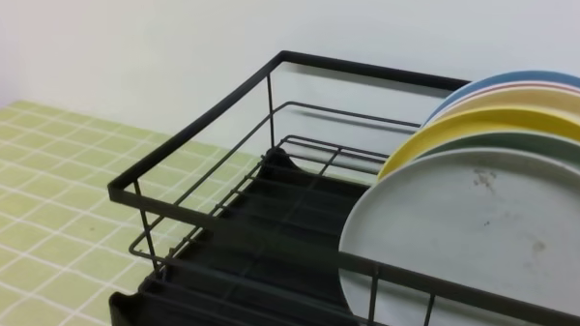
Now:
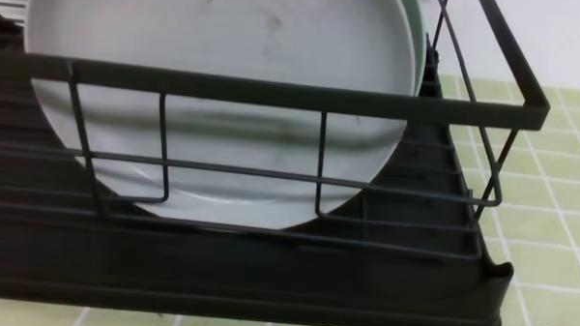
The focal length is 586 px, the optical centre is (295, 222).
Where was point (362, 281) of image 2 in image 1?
out of view
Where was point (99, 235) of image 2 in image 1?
out of view
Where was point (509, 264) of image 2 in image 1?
out of view
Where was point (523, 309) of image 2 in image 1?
out of view
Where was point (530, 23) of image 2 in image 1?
out of view
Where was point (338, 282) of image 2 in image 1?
out of view
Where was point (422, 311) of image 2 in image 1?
out of view
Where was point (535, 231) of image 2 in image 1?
out of view
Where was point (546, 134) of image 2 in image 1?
out of view
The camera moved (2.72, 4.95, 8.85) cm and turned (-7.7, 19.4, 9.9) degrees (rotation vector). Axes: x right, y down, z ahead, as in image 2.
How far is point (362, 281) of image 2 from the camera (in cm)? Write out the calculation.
In image 1: out of view, so can't triangulate
Depth ~ 33.5 cm
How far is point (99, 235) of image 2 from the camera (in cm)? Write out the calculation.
In image 1: out of view, so can't triangulate
Depth ~ 33.7 cm
